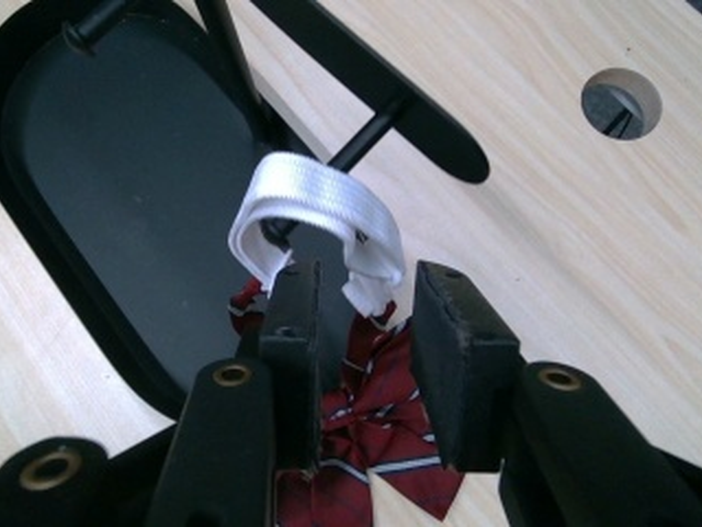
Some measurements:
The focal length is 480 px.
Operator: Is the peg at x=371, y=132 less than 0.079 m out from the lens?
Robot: no
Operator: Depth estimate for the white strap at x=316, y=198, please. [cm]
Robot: 10.0 cm
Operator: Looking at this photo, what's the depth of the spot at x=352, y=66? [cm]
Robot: 10.8 cm
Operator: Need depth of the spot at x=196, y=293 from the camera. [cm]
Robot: 27.7 cm
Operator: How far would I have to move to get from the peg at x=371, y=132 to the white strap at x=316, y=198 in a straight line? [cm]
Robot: 2.0 cm
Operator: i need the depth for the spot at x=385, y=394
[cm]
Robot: 23.3 cm
